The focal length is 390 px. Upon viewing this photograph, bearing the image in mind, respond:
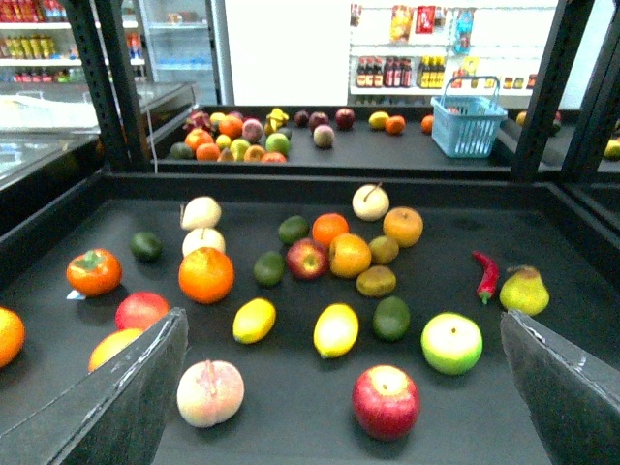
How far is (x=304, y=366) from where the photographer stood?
573 millimetres

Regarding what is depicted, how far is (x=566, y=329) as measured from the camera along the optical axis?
641mm

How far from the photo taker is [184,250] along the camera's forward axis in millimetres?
759

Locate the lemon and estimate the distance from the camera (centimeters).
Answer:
[337,330], 57.1 centimeters

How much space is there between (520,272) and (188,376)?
55.9 centimetres

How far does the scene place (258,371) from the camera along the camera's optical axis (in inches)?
22.29

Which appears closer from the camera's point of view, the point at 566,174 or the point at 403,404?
the point at 403,404

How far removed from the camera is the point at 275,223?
95.1 cm

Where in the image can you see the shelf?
[320, 183]

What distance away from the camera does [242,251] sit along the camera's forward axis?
2.762ft

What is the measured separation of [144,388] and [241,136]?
5.180 ft

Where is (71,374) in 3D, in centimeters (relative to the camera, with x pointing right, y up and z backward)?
(-35.1, -20.2, -56.1)

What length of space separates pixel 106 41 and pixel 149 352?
1.07 m

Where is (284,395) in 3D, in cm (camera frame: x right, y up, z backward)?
(-3.6, -21.9, -53.1)

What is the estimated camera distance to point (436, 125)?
1.54m

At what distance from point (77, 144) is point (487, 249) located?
1.04 m

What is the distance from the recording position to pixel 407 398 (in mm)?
459

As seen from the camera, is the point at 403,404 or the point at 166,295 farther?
the point at 166,295

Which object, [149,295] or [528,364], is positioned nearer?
[528,364]
